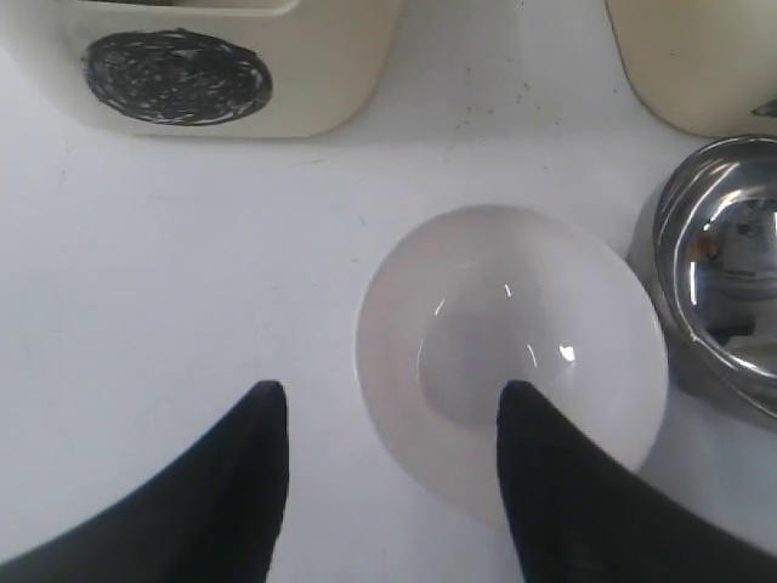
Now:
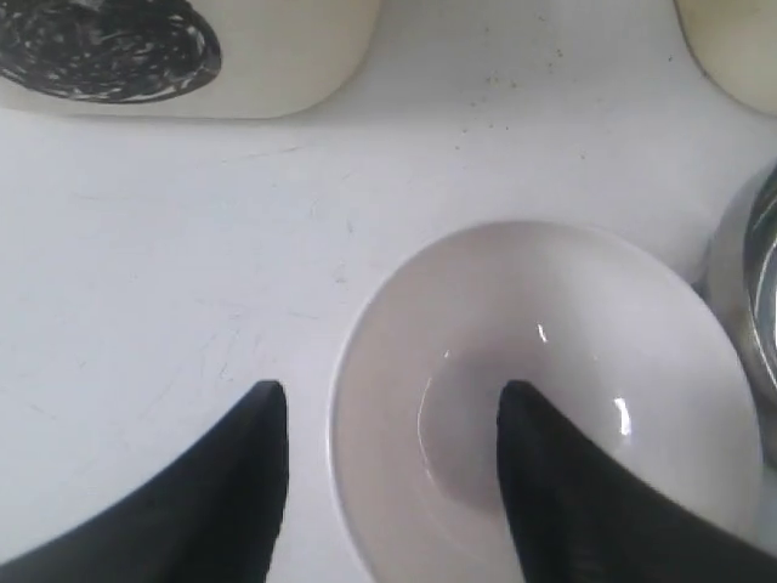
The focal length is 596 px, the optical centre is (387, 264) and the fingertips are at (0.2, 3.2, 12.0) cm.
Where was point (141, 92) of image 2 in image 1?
[207, 117]
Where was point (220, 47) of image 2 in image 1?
[272, 84]
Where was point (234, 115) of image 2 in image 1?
[274, 136]
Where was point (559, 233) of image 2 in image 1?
[524, 216]
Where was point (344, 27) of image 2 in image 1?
[361, 66]
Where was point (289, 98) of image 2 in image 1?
[317, 121]
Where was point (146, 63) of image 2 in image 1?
[216, 96]
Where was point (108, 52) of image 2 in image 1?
[190, 88]
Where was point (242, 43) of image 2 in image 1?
[288, 80]
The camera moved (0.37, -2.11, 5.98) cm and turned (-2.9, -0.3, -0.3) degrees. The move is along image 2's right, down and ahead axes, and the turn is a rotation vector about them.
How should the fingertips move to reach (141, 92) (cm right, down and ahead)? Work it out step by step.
Same point in image 1: (207, 117)
Lens distortion: small
Corrected for the turn = (207, 117) rotated by (2.9, 0.3, 0.3) degrees = (209, 84)
Disparity in x = 209 − 141 = 68 px
Pixels from centre = 209 − 387 = -178 px
Depth = (focal length × move right − pixels from centre × move ahead) ÷ disparity = (596 × 0.37 − (-178) × 5.98) ÷ 68 = (220.52 − (-1064.44)) ÷ 68 = 1284.96 ÷ 68 = 18.9 cm
Right of the camera = (x − centre x) × depth ÷ focal length = (141 − 387) × 18.9 ÷ 596 = -7.8 cm
Down from the camera = (y − centre y) × depth ÷ focal length = (92 − 264) × 18.9 ÷ 596 = -5.5 cm
From the fingertips = (right, down, depth) − fingertips = (-7.8, -5.5, 18.9) − (0.2, 3.2, 12.0) = (-8.0, -8.7, 6.9) cm
Between the fingers? no
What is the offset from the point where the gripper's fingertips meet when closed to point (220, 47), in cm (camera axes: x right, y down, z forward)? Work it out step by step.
Same point in image 1: (272, 84)
Lens distortion: small
Corrected for the turn = (272, 84) rotated by (2.9, 0.3, 0.3) degrees = (274, 50)
Disparity in x = 274 − 220 = 54 px
Pixels from centre = 274 − 387 = -113 px
Depth = (focal length × move right − pixels from centre × move ahead) ÷ disparity = (596 × 0.37 − (-113) × 5.98) ÷ 54 = (220.52 − (-675.74)) ÷ 54 = 896.26 ÷ 54 = 16.6 cm
Right of the camera = (x − centre x) × depth ÷ focal length = (220 − 387) × 16.6 ÷ 596 = -4.7 cm
Down from the camera = (y − centre y) × depth ÷ focal length = (47 − 264) × 16.6 ÷ 596 = -6.0 cm
From the fingertips = (right, down, depth) − fingertips = (-4.7, -6.0, 16.6) − (0.2, 3.2, 12.0) = (-4.9, -9.2, 4.6) cm
Between the fingers? no
